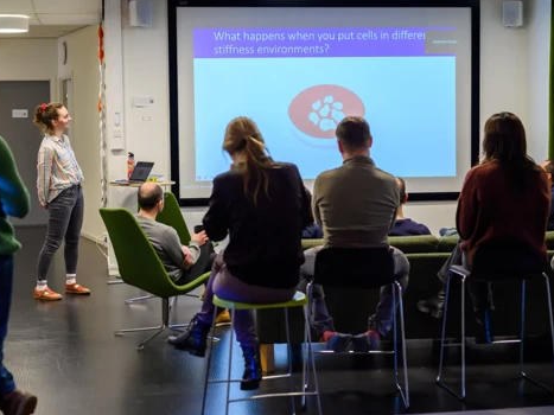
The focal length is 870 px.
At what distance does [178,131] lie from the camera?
7893 millimetres

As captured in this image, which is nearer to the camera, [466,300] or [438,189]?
[466,300]

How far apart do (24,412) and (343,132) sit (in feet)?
5.79

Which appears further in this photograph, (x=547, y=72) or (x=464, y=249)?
(x=547, y=72)

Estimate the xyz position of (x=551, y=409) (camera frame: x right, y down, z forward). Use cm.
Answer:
(120, 89, 387)

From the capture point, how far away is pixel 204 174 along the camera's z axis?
800 centimetres

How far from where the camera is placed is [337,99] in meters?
8.17

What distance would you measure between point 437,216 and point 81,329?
4.09m

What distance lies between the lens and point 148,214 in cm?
506

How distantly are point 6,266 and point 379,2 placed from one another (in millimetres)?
5796

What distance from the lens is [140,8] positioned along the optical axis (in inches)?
302

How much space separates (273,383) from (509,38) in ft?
17.3

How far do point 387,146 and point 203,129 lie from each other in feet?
5.75

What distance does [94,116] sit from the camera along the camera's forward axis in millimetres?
9785

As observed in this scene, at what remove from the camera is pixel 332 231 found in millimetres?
3812

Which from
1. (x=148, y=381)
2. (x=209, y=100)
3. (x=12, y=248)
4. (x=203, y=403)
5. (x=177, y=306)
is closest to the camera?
(x=12, y=248)

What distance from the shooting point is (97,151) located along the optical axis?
32.1 ft

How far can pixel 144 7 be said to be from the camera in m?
7.67

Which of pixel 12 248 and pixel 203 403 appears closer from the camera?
pixel 12 248

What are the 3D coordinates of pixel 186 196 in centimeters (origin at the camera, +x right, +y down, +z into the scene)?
(-83, -10, 797)

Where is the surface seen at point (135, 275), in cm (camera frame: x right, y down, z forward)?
(-79, 38, 484)

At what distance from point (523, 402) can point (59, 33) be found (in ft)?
27.7

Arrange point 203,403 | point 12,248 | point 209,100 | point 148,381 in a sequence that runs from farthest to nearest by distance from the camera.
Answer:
1. point 209,100
2. point 148,381
3. point 203,403
4. point 12,248
